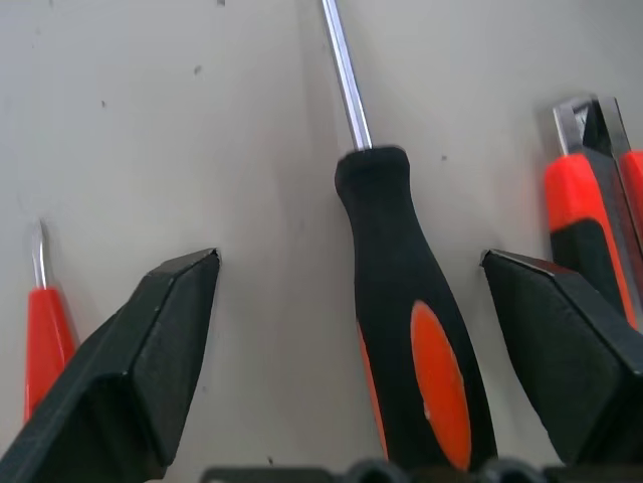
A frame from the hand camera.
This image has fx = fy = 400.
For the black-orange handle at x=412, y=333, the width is 2.1 centimetres.
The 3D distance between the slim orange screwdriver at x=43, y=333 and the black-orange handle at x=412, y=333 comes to 9.0 centimetres.
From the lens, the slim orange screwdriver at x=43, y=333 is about 9.9 centimetres away.
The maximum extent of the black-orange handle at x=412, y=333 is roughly 7.0 centimetres.
